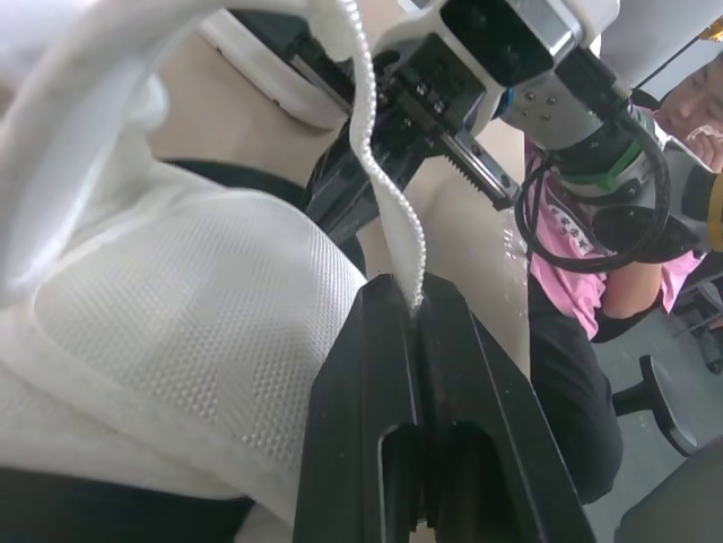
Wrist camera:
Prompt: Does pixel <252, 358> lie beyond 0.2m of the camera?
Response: No

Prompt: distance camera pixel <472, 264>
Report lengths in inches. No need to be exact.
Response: Roughly 13in

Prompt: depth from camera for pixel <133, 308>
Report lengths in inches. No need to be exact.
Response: Roughly 3in

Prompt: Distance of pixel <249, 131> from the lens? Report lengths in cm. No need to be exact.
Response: Roughly 25cm

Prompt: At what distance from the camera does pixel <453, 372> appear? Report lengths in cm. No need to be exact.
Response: Roughly 6cm

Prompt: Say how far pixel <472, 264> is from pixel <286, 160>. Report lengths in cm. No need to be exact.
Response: Roughly 15cm

